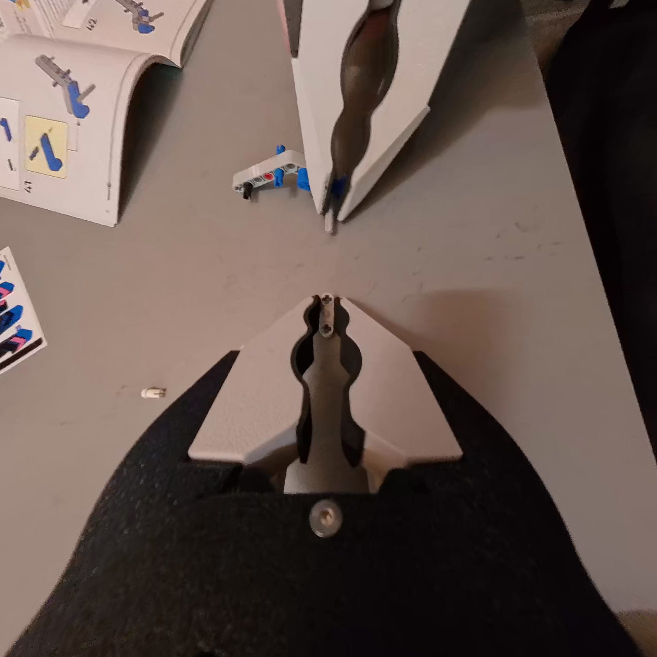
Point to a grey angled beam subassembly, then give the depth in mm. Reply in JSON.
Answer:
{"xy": [269, 175], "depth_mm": 167}

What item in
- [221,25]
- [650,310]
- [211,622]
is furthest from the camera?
[221,25]

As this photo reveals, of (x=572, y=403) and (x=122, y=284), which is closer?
(x=572, y=403)

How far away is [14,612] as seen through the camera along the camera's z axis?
5.74 inches

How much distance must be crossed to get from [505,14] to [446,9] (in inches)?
4.99

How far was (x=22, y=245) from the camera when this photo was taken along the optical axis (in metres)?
0.184

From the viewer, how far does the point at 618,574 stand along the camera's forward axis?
12.3 centimetres

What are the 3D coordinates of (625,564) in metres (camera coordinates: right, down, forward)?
(0.133, 0.106, 0.123)

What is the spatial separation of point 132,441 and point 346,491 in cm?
12.3

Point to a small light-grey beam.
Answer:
(326,315)

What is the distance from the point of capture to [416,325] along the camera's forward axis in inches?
5.95

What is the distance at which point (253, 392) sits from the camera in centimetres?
8.1

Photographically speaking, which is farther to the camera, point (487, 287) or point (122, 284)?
point (122, 284)

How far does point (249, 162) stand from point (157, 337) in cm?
12.5

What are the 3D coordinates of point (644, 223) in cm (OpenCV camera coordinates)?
(15.3, -5.1, 13.3)

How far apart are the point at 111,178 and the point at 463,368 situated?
24.0 cm

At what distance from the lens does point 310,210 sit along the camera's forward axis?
169 mm

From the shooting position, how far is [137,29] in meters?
0.197

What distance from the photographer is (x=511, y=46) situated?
0.569 feet
